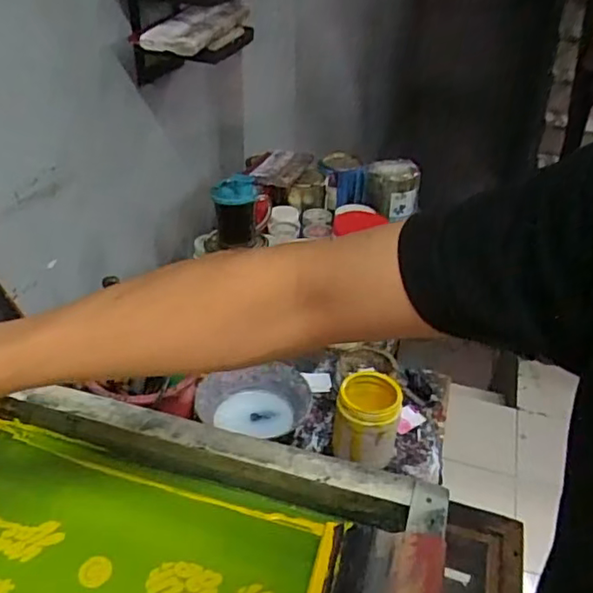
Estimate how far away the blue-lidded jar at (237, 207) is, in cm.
99.1
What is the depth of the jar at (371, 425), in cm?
77.5
